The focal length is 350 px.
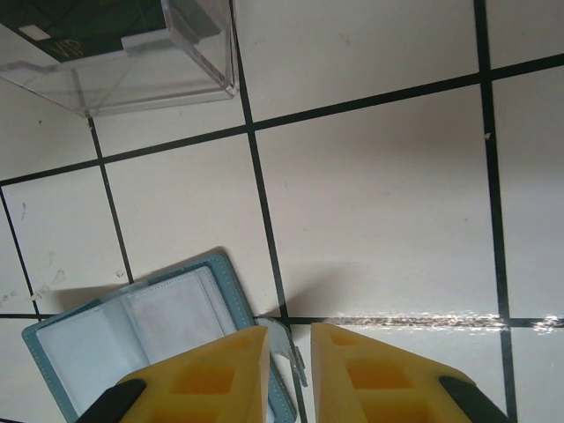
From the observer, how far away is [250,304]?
18.8 centimetres

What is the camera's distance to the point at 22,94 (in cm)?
21.7

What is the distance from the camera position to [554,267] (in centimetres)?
13.5

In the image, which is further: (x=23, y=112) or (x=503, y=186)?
(x=23, y=112)

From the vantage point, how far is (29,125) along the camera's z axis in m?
0.219

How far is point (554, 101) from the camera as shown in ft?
0.406

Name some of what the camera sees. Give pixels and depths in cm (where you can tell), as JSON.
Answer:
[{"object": "clear box", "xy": [124, 53]}, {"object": "card holder", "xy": [133, 338], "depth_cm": 21.4}]

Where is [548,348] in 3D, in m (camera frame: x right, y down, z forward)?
(0.110, 0.055, 0.141)

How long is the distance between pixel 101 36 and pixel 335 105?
11.4 centimetres

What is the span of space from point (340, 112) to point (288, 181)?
0.129 ft

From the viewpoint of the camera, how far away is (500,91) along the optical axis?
0.129 metres

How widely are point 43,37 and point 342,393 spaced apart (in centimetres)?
20.1

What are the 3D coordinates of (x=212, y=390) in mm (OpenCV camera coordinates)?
(-14, 35, 70)

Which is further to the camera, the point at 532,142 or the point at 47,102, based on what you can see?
the point at 47,102

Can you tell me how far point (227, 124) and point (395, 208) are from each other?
0.291 ft

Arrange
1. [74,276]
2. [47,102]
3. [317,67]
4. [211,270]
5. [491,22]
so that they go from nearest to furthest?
[491,22] < [317,67] < [211,270] < [47,102] < [74,276]

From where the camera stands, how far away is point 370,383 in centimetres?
7.0

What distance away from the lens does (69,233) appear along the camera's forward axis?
0.227 m
